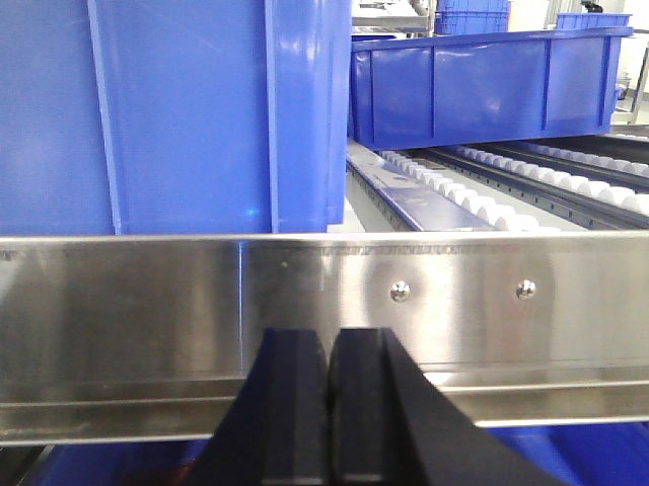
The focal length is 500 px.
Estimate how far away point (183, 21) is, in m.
0.212
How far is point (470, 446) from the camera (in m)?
0.070
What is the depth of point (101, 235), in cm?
22.5
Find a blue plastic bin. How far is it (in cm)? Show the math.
Location: (449, 90)
Opposite edges: (487, 34), (494, 139)
Apparent span = √((494 − 487)² + (139 − 34)²) = 105 px
Actual span ≈ 17.1 cm
Depth = focal length × actual span / apparent span = 500 × 17.1 / 105 = 81.4 cm
